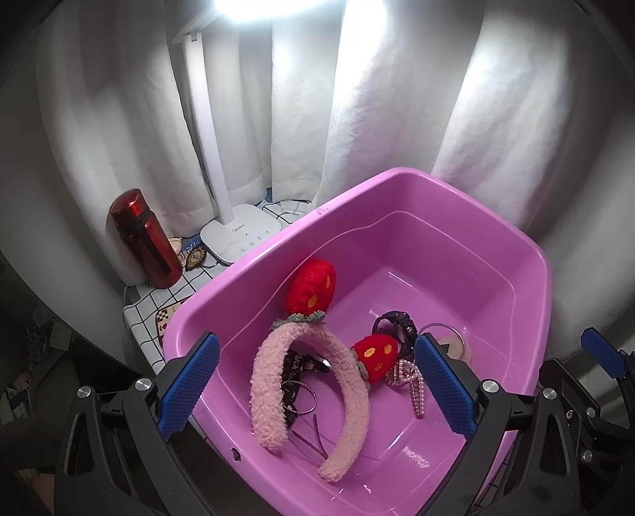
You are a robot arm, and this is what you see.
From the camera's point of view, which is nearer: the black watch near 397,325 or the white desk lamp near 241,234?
The black watch
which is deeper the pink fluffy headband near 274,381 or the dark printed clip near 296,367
The dark printed clip
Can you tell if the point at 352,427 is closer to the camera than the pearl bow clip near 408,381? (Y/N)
Y
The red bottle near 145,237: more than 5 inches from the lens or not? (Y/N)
Y
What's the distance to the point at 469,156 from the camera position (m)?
0.237 metres
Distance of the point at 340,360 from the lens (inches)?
10.2 inches
